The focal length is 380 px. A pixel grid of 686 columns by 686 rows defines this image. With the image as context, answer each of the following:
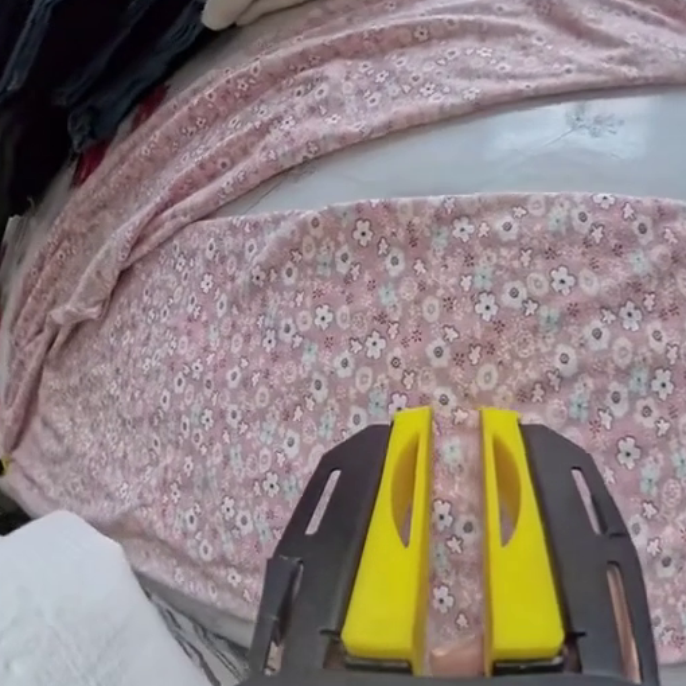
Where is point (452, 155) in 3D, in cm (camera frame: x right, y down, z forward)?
(6.3, -12.1, 22.2)

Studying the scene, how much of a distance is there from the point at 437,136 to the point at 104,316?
37.4 cm

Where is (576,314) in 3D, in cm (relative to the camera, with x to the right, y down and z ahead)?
(11.3, -1.9, 16.3)

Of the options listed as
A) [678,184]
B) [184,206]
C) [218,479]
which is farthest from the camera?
[184,206]

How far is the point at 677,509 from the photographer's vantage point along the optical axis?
4.63 inches

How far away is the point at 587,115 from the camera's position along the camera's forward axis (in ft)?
0.614

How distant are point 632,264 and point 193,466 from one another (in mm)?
305

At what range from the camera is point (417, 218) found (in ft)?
0.710

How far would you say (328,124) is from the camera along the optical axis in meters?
0.282

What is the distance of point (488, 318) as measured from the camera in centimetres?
18.5

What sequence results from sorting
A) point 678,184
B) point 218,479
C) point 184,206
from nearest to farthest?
1. point 678,184
2. point 218,479
3. point 184,206

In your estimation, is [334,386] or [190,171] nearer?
[334,386]

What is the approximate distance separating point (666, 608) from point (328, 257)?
0.900ft

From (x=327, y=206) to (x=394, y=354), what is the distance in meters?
0.110

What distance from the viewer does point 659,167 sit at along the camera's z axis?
159 mm

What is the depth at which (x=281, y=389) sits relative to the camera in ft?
0.770

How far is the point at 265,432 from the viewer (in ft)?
0.762

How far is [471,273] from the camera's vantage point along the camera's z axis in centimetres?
19.5

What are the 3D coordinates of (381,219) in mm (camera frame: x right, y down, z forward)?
(21, -75, 225)

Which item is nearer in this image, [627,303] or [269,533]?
[627,303]

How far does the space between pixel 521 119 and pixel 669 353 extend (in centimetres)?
17.1

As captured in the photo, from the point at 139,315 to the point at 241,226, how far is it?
5.57 inches
